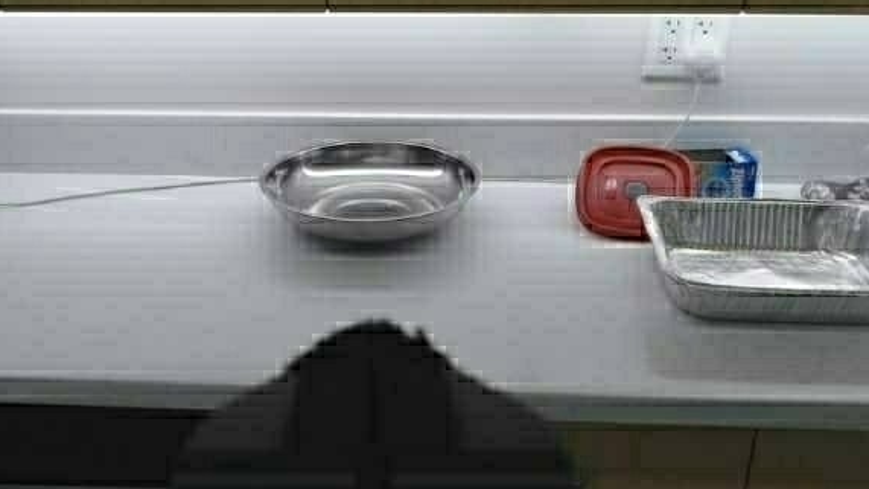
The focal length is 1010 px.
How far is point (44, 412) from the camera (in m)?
0.96
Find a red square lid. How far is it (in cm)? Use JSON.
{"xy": [617, 174], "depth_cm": 123.3}
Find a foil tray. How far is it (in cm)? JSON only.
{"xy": [738, 258], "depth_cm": 111.4}
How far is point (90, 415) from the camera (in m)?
0.95
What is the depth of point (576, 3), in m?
0.98
